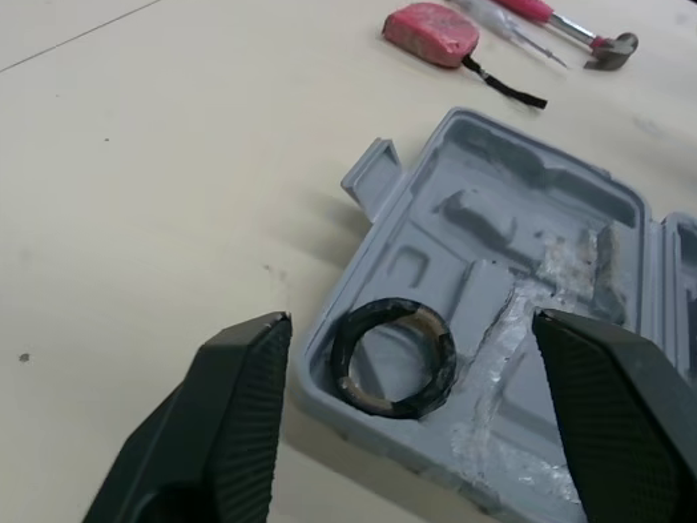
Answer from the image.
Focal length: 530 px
Let's figure out how wide the black tape roll at (385, 310) is.
42 millimeters
How far does the grey moulded-plastic tool case at (500, 228) lie from the point of view of this shot?
240 millimeters
Can you tell how far the black tape roll at (385, 310) is from the camera?
189 millimeters
